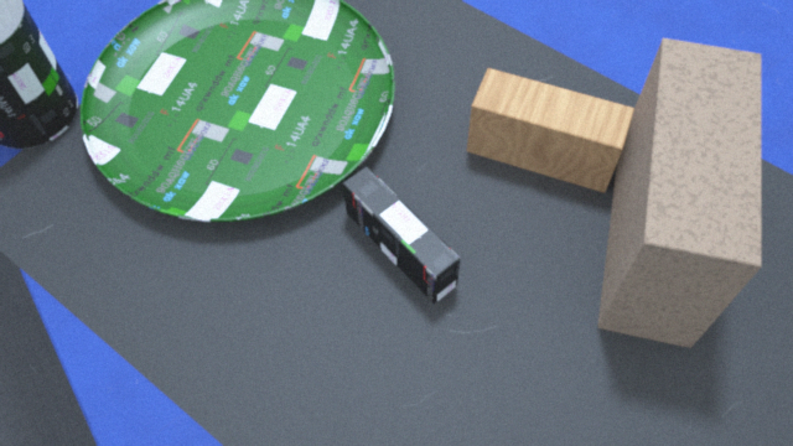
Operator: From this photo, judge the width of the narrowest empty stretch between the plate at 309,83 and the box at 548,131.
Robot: 2.5 inches
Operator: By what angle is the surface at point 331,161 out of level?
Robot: 14 deg
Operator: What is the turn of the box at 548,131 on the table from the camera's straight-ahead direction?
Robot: 67 deg
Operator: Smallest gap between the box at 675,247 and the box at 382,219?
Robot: 3.9 inches
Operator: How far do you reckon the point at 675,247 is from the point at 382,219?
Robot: 7.5 inches
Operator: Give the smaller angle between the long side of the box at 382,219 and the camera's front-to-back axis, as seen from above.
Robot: 39 deg
